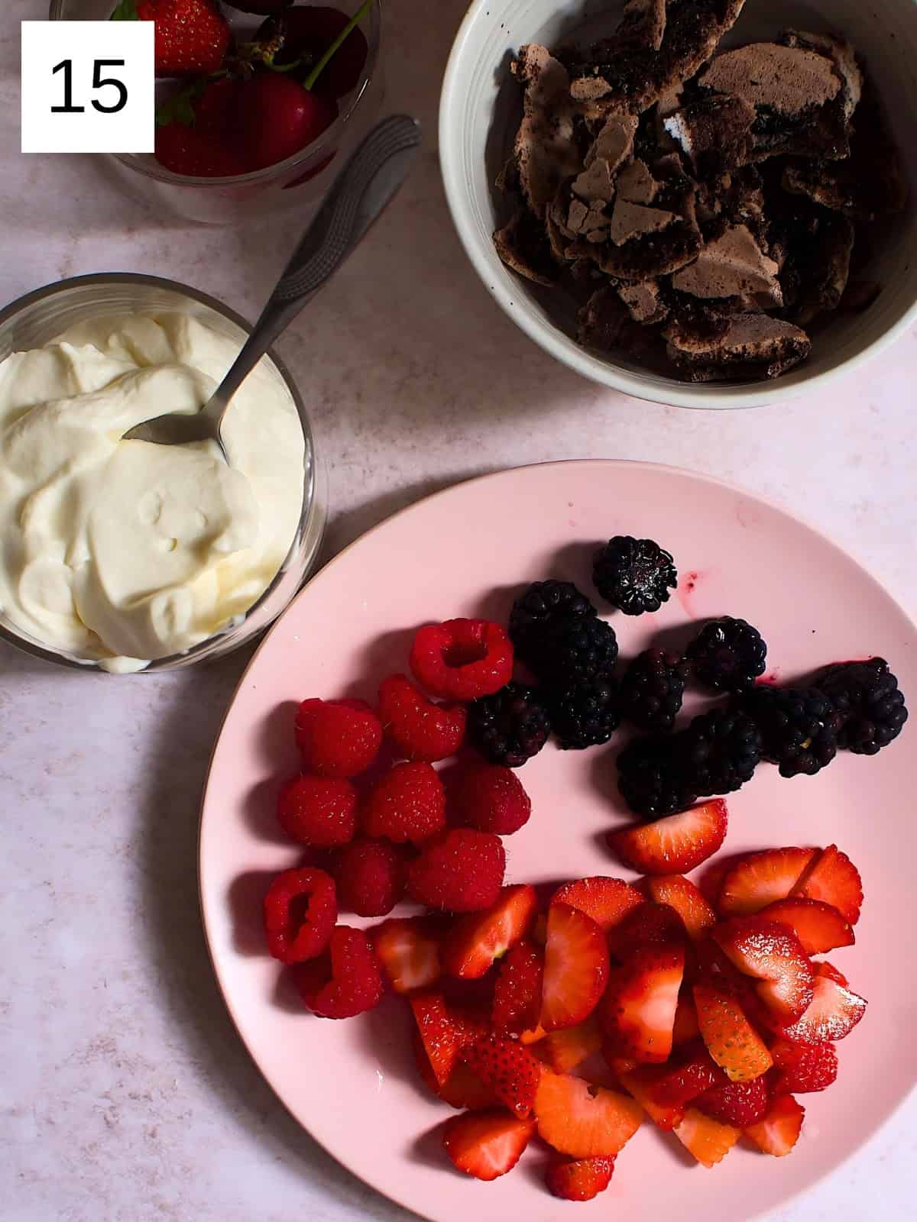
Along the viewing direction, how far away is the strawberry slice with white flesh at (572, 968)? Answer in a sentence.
From the viewpoint of this photo, the strawberry slice with white flesh at (572, 968) is 16.4 inches away.
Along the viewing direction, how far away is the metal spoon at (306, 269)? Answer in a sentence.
From the viewpoint of this photo, the metal spoon at (306, 269) is 14.4 inches away.
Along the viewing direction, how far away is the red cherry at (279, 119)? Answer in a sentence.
From the viewpoint of this photo, the red cherry at (279, 119) is 14.9 inches away.
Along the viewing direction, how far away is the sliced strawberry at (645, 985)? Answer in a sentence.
From the viewpoint of this photo, the sliced strawberry at (645, 985) is 16.3 inches away.
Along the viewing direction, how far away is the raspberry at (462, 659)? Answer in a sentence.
From the viewpoint of this photo, the raspberry at (462, 659) is 16.4 inches away.
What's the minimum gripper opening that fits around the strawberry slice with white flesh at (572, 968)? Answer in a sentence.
The span of the strawberry slice with white flesh at (572, 968) from edge to edge is 0.6 inches.
